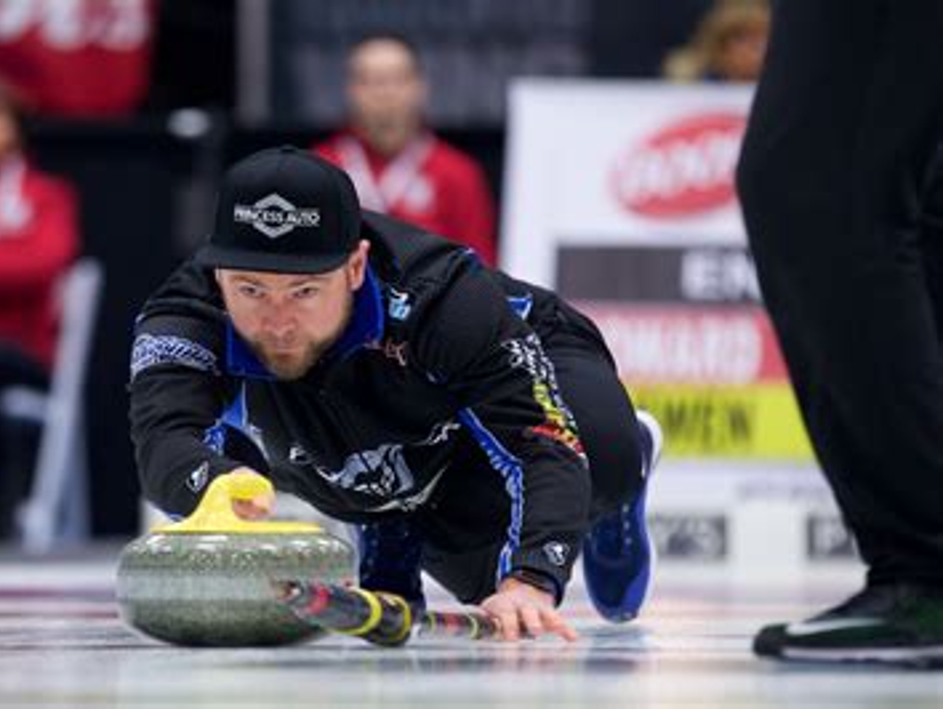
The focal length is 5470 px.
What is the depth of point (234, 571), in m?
7.605
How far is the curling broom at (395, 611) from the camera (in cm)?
750.6
